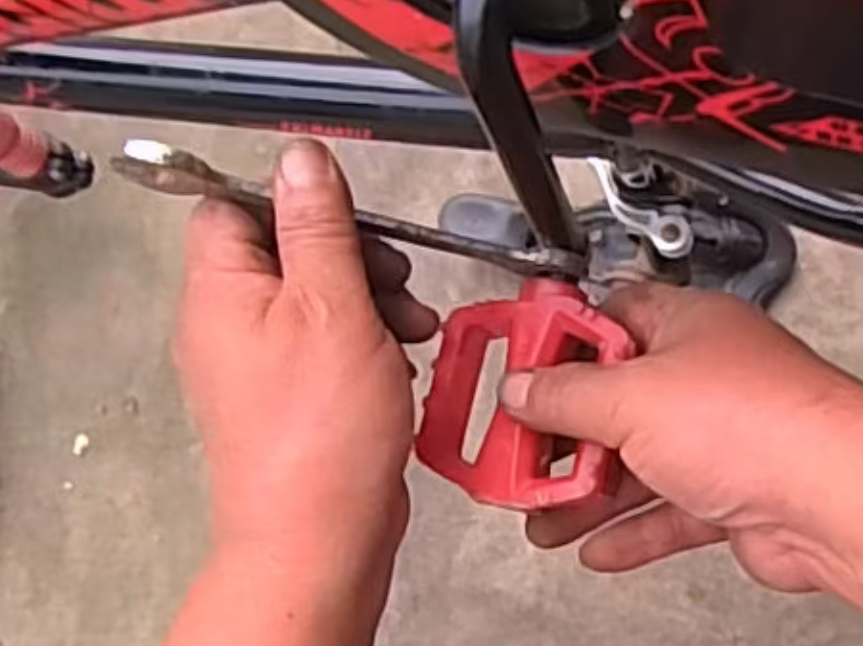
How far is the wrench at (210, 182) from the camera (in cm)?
35.2
